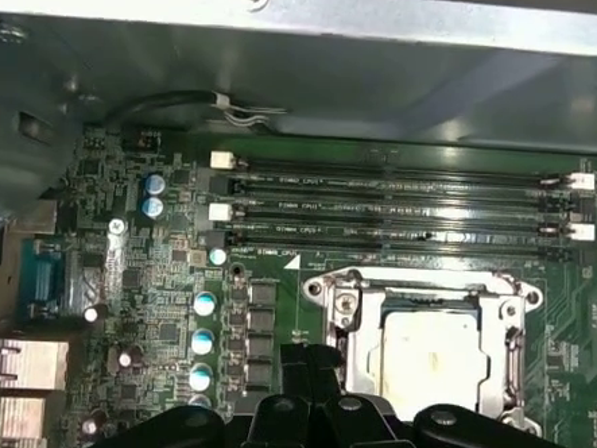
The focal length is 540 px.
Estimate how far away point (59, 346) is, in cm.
18.5
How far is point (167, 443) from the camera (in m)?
0.099
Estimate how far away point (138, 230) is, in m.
0.219
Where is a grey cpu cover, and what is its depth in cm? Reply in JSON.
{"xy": [507, 354], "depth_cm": 21.9}
